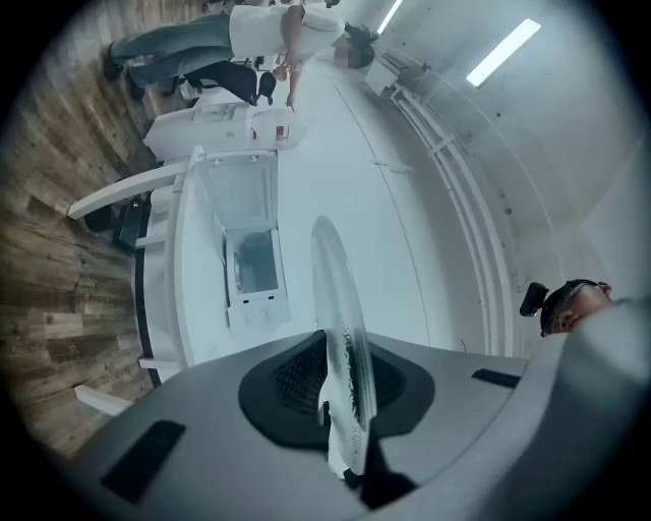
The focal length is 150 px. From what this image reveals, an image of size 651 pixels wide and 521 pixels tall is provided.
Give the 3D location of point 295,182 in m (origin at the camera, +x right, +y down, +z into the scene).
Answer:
(-0.257, -0.611, 1.153)

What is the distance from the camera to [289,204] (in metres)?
1.084

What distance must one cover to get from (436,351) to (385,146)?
2442mm

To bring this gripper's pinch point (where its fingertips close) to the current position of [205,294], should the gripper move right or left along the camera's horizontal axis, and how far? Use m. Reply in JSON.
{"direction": "left", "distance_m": 0.379}

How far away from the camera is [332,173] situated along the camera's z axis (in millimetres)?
1303

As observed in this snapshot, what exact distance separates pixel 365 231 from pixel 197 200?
3.691 ft

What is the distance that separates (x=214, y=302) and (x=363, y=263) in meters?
0.975

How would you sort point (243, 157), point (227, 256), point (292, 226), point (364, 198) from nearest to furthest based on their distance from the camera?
point (243, 157) → point (227, 256) → point (292, 226) → point (364, 198)

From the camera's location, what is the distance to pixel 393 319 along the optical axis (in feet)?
3.641

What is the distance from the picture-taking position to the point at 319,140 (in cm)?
139.2

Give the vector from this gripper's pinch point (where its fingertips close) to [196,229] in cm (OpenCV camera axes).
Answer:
(-39.7, -13.9, 26.4)

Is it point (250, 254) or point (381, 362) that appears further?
point (250, 254)

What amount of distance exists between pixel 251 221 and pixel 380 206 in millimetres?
1191

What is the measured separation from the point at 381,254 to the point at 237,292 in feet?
3.504

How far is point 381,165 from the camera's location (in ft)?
5.241

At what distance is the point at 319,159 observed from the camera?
4.304 feet

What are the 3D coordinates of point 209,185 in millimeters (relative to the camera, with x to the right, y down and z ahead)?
(-377, -231, 391)

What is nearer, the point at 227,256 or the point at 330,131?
the point at 227,256

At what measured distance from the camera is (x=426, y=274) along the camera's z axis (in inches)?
53.91

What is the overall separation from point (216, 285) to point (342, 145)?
1.784 m

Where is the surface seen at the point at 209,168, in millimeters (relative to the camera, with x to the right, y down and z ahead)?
(-343, -261, 343)

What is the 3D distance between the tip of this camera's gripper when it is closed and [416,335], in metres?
1.435

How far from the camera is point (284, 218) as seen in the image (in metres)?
1.039

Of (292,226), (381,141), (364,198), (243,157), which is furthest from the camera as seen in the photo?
(381,141)

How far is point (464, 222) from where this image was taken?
129.8 cm

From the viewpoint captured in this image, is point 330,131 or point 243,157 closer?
point 243,157

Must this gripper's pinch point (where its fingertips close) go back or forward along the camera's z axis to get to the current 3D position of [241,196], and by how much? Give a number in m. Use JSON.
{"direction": "forward", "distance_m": 0.369}
